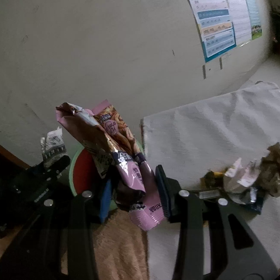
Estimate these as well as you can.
Operator: What is the depth value of the pink snack bag at pixel (119, 159) (centimetres)?
Robot: about 10.2 cm
Operator: What is the depth value of point (49, 43) (centimetres)?
Robot: about 24.9 cm
Operator: What is the depth value of point (181, 28) (centimetres)?
Robot: about 38.4 cm
Operator: What is the depth value of point (205, 97) (centimetres)?
Robot: about 71.0 cm
